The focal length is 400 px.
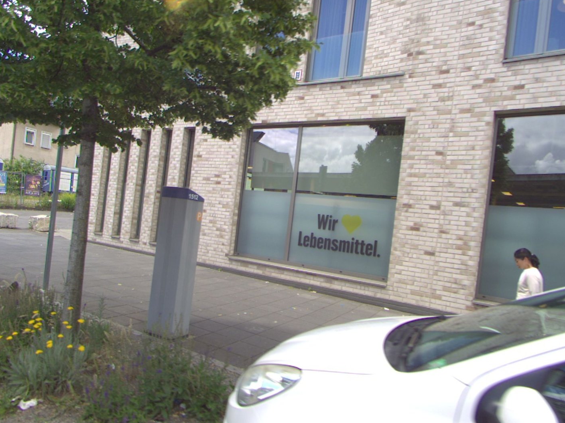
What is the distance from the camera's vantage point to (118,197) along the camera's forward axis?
12.3 meters

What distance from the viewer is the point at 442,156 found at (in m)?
7.64

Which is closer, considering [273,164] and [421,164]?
[421,164]

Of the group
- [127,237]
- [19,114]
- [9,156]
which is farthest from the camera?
[9,156]

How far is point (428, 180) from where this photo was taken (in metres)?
7.72

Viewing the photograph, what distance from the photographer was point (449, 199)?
7.52m

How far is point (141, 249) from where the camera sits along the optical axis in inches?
450

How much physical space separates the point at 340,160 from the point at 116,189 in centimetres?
720

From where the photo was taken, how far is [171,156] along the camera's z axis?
1110 centimetres

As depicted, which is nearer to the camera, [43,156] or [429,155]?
[429,155]

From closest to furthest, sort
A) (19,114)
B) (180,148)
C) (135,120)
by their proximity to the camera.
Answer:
(19,114), (135,120), (180,148)

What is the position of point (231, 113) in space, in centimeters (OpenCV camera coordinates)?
(-44, -81, 340)

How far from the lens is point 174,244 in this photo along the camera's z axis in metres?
4.40

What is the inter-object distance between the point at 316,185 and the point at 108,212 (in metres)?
7.00

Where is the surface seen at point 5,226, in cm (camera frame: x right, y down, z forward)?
(-1008, 52, 1378)

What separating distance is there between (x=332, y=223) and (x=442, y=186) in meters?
2.35

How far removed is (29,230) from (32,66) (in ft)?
46.0

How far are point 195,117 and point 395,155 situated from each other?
18.0 feet

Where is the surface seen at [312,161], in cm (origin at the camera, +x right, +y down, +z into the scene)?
(70, -113, 951)

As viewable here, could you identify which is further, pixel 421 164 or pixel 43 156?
pixel 43 156

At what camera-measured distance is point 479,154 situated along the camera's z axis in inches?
288

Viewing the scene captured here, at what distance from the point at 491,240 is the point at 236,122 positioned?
557 centimetres

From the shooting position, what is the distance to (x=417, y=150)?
310 inches
